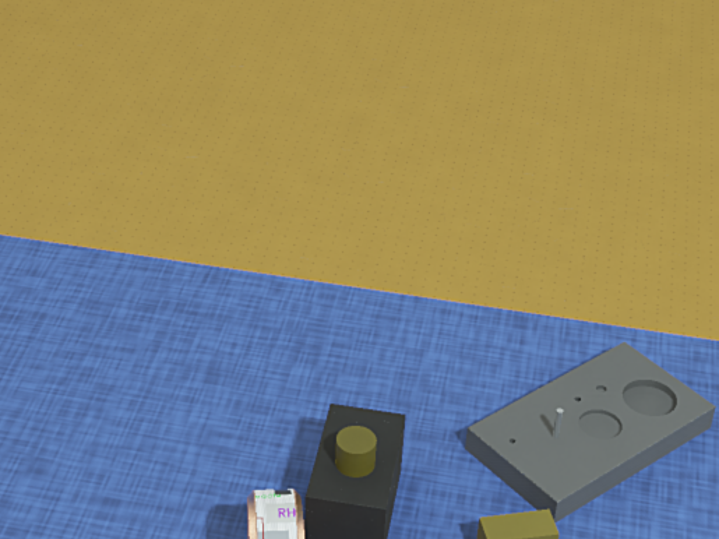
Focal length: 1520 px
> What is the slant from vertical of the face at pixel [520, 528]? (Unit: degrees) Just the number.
90
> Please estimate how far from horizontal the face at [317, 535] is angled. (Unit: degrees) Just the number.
90
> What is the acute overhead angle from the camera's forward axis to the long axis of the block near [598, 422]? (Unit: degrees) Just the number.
49
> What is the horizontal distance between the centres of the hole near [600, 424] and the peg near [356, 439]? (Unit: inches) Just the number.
8
